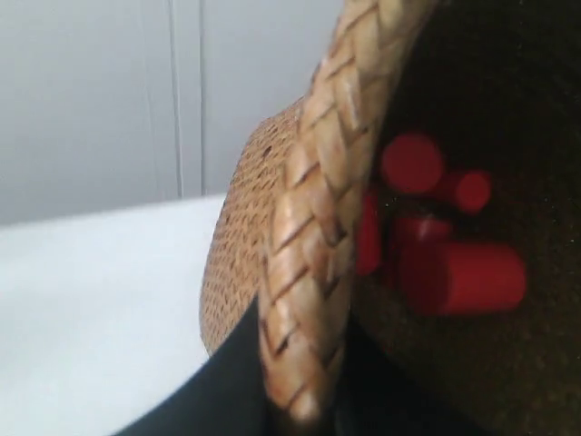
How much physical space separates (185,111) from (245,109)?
0.117 m

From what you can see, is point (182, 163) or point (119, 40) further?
point (182, 163)

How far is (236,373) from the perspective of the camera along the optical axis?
2.99 inches

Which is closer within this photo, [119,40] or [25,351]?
[25,351]

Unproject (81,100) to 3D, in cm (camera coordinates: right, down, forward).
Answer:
(-31.4, -14.7, 68.2)

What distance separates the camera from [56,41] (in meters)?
0.625

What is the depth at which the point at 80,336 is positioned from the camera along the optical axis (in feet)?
1.699

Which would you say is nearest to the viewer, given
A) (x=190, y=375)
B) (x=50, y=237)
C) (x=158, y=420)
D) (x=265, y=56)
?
(x=158, y=420)

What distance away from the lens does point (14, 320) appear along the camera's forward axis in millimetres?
524

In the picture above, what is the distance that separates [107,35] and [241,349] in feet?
2.219

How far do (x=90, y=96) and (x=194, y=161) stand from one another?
0.706 feet

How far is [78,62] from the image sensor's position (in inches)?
25.65

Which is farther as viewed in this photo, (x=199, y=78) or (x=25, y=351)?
(x=199, y=78)

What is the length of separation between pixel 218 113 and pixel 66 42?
0.266 m

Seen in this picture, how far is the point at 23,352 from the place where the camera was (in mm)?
494

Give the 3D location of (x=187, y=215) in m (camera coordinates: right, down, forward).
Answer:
(-0.162, 0.028, 0.713)

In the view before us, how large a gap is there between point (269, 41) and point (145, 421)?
79.0 cm

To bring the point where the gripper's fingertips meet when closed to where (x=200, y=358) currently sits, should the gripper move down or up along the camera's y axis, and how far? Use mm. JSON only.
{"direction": "down", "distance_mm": 151}

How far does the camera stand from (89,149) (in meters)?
0.726

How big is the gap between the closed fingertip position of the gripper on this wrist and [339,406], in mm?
53

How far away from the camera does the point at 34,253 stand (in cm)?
61.1

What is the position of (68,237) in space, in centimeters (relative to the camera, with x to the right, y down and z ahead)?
(-31.4, 5.7, 64.3)

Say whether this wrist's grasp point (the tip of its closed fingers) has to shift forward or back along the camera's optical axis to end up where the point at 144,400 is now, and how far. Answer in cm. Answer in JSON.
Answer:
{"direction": "forward", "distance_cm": 34.8}

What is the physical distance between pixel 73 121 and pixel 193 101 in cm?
19.1

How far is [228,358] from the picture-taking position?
0.081 meters

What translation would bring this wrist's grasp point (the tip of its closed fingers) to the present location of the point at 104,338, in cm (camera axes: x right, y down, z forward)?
(-21.4, 13.0, 40.0)

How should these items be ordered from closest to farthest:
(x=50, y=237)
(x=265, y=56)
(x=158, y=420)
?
(x=158, y=420)
(x=50, y=237)
(x=265, y=56)
